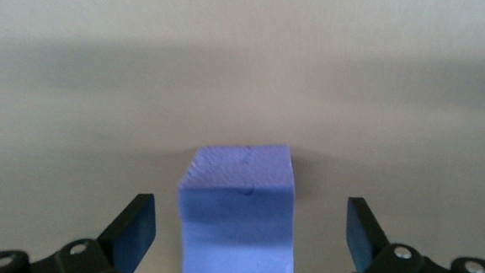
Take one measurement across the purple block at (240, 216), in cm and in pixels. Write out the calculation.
Real size ~ 5.4 cm
Opposite edges: (180, 216), (292, 216)
Size in pixels = 292 - 180 = 112 px
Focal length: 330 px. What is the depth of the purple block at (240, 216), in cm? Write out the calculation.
Distance from the camera = focal length * real size / size in pixels = 330 * 5.4 / 112 = 15.9 cm
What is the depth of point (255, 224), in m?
0.158
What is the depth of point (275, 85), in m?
0.208
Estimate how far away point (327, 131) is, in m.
0.214
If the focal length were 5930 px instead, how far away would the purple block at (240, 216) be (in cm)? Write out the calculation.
Distance from the camera = focal length * real size / size in pixels = 5930 * 5.4 / 112 = 285.9 cm
